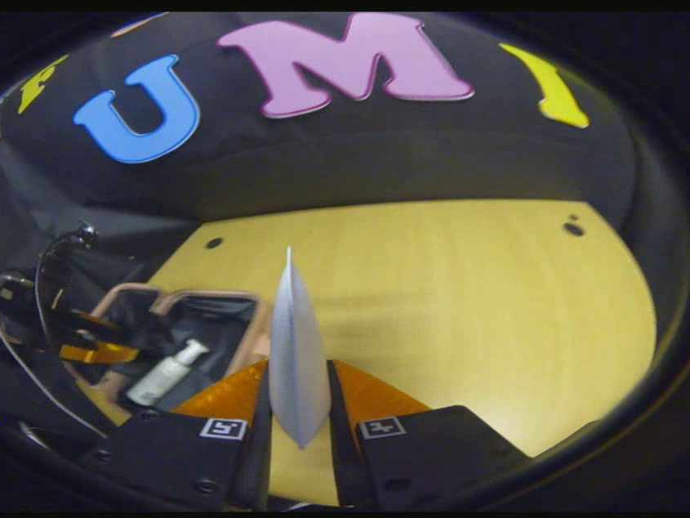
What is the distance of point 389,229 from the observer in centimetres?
53.4

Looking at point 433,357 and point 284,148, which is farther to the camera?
point 284,148

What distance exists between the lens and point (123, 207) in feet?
1.550

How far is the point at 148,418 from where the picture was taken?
45 mm

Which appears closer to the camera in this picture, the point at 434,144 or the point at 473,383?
the point at 473,383

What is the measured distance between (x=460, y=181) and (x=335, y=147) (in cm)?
28.9

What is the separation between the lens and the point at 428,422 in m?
0.065

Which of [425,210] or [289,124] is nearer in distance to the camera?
[289,124]

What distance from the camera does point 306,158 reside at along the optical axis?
18.63 inches

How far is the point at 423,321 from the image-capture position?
35.1 cm

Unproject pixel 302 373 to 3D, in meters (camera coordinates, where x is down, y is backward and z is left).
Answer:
(0.058, -0.099, 0.017)

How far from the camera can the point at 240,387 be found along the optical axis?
0.311 ft

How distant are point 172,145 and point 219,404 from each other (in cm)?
57.8

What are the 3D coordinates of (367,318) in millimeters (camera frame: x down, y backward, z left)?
(102, -372, -38)

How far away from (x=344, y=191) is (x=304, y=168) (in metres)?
0.110

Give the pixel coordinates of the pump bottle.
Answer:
(165, 374)

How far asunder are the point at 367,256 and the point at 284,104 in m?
0.373

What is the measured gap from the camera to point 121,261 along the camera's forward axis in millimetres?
563

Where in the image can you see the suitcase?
(196, 328)
